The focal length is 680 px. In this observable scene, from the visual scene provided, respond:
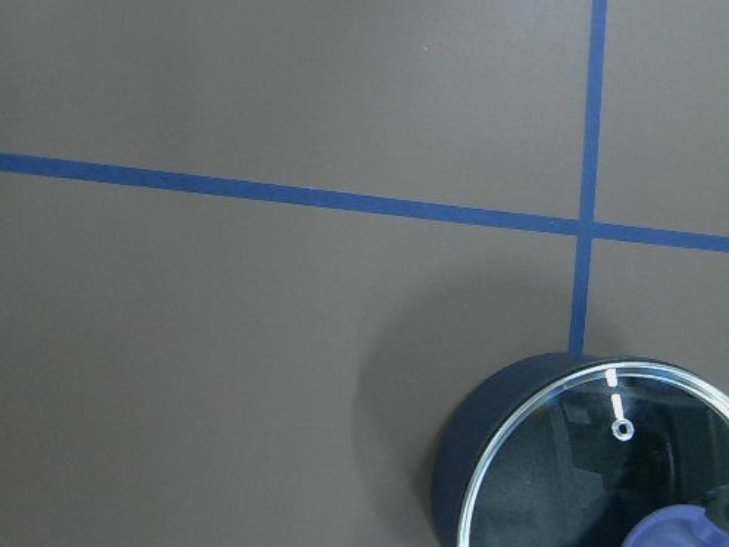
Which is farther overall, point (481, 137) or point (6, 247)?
point (481, 137)

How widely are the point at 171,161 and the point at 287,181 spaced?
0.215ft

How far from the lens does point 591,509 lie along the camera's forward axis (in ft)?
1.35

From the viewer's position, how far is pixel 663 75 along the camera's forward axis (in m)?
0.43

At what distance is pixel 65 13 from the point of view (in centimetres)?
38.5

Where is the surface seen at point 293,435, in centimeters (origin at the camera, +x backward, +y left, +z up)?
(-39.8, 4.1, -9.4)

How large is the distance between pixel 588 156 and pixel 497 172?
0.06m

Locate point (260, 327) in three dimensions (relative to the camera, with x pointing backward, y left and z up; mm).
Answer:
(-396, 59, -31)

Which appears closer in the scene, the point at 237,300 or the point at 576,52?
the point at 237,300

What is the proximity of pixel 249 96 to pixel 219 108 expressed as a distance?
18mm

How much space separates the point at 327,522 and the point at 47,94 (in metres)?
0.29

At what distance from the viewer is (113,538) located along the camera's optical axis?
0.39m

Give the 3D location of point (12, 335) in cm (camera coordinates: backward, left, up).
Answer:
(-38.0, 19.0, -3.4)

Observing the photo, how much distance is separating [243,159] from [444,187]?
0.392 ft

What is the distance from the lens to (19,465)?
0.38 meters

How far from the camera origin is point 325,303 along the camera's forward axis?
0.40 m

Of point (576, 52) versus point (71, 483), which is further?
point (576, 52)

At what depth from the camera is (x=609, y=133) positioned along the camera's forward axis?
423mm

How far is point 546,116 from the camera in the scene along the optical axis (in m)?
0.42

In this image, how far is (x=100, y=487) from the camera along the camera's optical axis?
0.39m

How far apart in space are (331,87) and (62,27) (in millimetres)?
151
